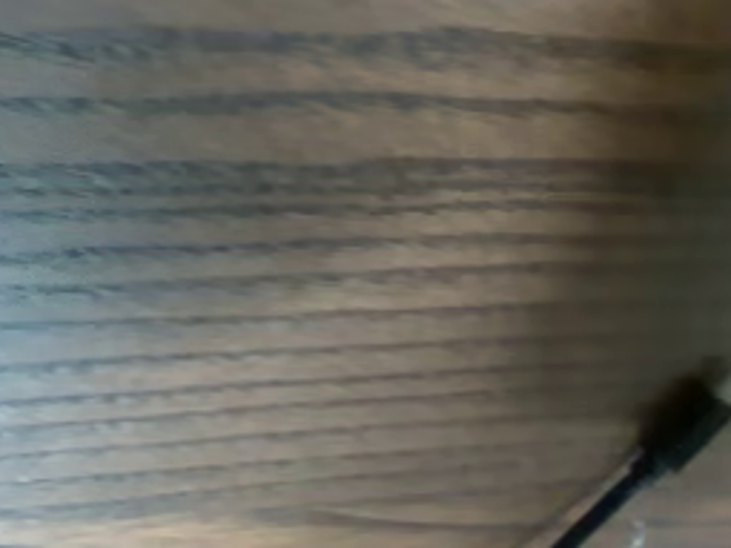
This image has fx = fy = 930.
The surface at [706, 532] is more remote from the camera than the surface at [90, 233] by 14 cm.
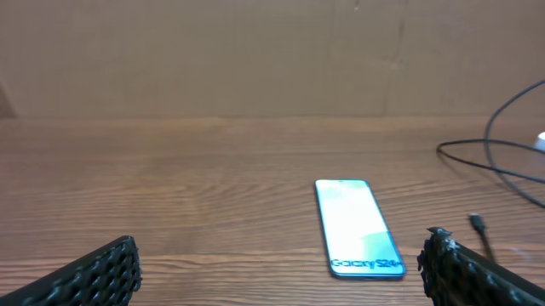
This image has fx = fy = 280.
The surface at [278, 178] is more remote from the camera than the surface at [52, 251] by 12 cm.
